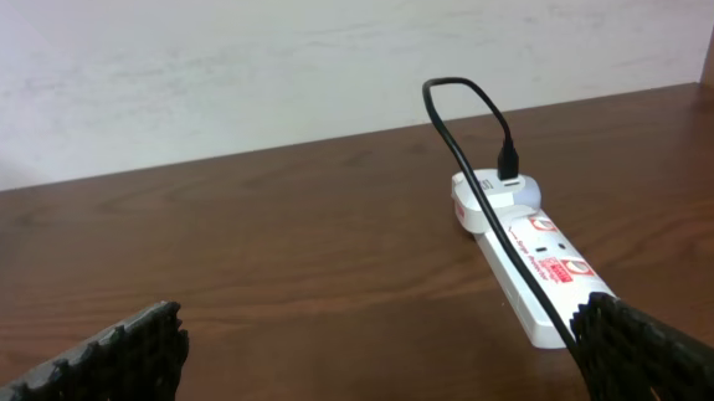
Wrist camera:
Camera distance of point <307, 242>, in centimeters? 40.8 cm
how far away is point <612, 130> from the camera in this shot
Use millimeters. 508 mm
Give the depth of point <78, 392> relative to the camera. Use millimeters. 66 mm
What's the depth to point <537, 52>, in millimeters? 573 mm
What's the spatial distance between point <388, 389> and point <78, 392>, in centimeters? 22.6 cm
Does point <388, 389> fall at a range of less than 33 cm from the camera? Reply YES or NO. YES
